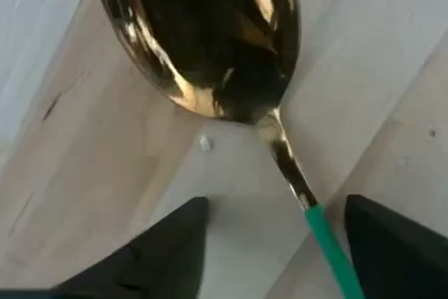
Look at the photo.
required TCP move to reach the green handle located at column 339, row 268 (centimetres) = 1.8 right / 1.7 down / 0.5 back
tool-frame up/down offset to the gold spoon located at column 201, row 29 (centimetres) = 5.1 up
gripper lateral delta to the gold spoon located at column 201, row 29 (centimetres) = 2.0 left
